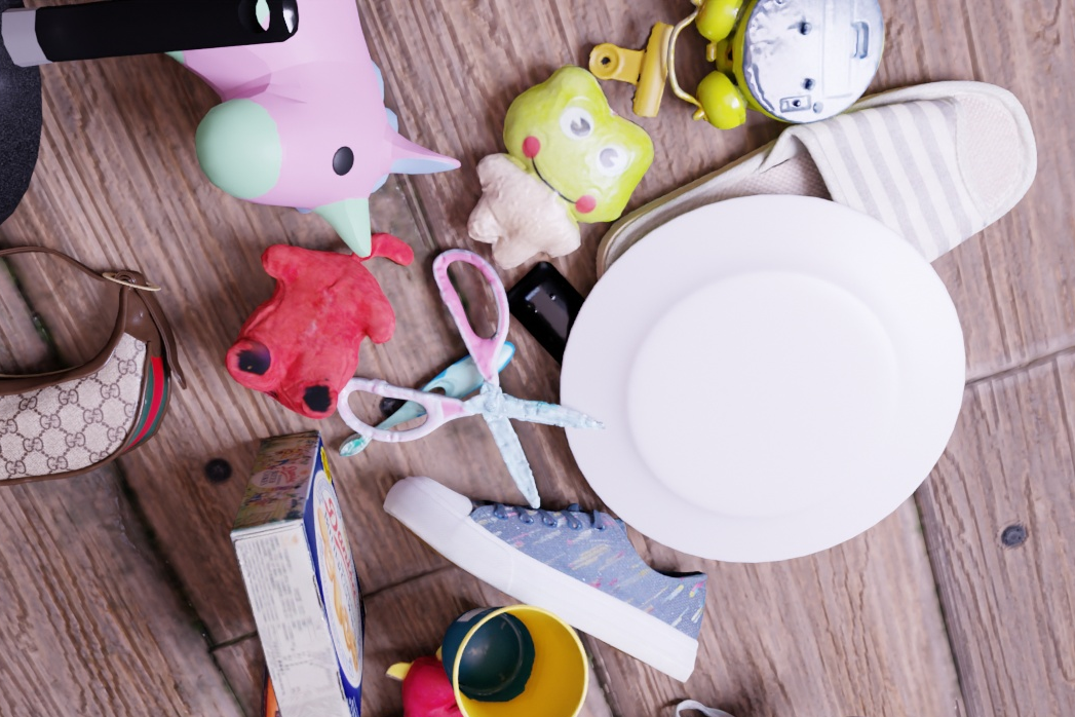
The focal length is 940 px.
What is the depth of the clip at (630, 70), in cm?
54.8
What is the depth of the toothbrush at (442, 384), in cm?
60.9
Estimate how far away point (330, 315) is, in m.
0.53
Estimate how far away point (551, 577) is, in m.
0.58
